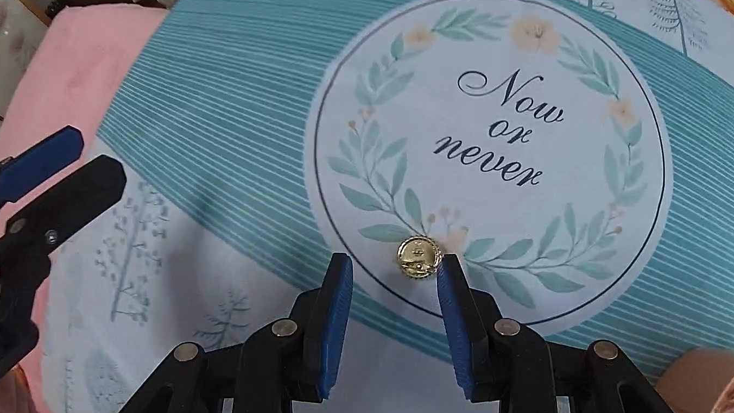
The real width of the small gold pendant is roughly 1.9 centimetres.
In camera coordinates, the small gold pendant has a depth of 14.1 centimetres.
